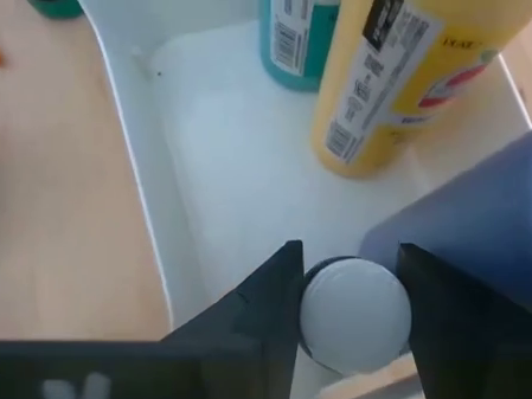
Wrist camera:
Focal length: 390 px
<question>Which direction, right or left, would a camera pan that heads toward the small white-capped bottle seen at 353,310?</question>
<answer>Right.</answer>
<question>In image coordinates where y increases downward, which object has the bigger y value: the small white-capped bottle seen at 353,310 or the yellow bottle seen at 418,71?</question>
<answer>The small white-capped bottle.</answer>
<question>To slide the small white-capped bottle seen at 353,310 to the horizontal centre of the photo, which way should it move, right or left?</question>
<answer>Left.</answer>
